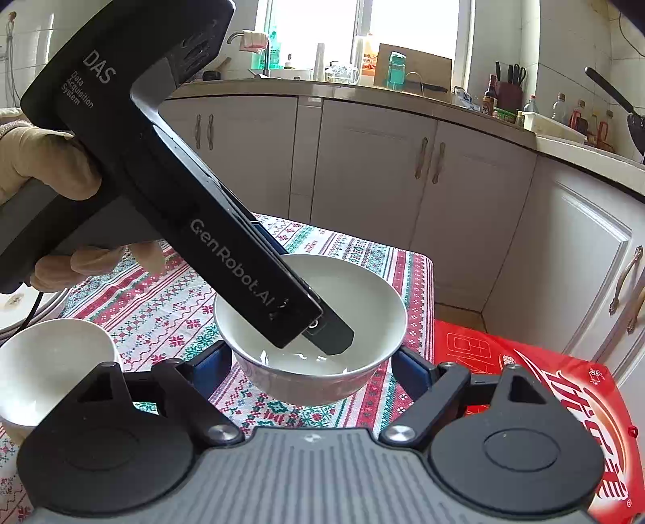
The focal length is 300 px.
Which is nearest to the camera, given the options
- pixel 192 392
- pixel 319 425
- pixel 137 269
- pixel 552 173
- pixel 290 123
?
pixel 192 392

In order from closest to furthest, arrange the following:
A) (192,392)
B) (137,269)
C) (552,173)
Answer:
(192,392)
(137,269)
(552,173)

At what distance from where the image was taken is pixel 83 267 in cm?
10.4

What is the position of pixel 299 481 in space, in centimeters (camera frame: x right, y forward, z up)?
(-0.2, 4.2, -3.4)

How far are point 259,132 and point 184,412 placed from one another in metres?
1.088

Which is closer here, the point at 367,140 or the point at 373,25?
the point at 367,140

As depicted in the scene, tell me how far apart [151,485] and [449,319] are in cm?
118.3

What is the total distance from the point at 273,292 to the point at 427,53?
1520 millimetres

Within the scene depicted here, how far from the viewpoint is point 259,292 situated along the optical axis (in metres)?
0.088

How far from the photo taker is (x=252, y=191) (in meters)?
1.116

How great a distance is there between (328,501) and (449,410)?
5.0 cm

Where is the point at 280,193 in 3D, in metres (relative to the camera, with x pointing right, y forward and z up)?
(-0.118, 1.091, 0.312)

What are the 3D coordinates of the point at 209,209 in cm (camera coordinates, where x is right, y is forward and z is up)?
(-2.8, 7.7, 1.8)

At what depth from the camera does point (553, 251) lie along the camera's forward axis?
63.3 cm

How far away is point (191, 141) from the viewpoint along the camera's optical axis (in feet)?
3.484

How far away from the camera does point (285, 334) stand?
9.5cm

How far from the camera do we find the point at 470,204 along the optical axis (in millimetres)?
917

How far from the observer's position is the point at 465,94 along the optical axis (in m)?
1.055

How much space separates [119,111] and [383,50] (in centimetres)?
146.2

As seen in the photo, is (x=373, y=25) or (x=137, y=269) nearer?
(x=137, y=269)

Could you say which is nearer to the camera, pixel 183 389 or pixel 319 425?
pixel 183 389

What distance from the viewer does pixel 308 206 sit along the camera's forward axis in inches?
43.00

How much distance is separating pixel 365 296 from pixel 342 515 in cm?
15.6
